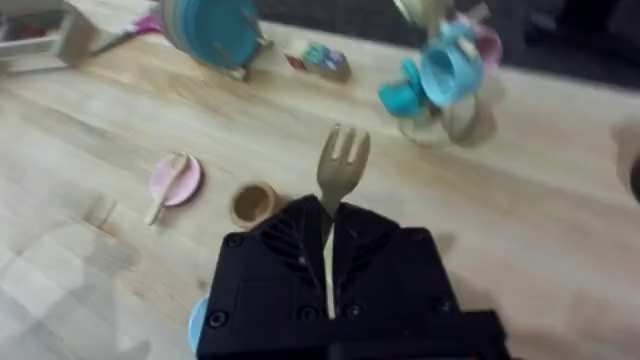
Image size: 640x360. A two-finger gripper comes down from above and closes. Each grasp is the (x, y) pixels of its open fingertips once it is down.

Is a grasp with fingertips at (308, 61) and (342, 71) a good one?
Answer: No

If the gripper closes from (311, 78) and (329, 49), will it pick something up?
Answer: Yes

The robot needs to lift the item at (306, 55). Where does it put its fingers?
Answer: [[306, 82], [334, 46]]

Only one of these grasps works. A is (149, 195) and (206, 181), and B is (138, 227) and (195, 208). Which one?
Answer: A

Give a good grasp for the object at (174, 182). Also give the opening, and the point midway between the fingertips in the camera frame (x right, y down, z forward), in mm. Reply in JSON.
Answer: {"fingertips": [[149, 193], [205, 181]], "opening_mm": 90, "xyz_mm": [-208, 18, 517]}

